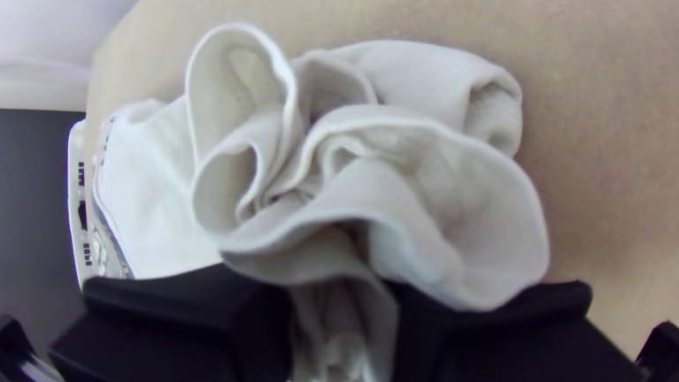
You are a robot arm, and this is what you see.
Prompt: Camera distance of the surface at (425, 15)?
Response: approximately 0.099 metres

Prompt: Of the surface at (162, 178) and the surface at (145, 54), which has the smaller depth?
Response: the surface at (162, 178)

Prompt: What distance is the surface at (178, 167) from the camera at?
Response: approximately 0.134 metres

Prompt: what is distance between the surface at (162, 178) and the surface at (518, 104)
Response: approximately 0.161 metres

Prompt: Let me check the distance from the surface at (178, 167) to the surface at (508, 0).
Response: approximately 0.161 metres

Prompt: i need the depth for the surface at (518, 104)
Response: approximately 0.080 metres

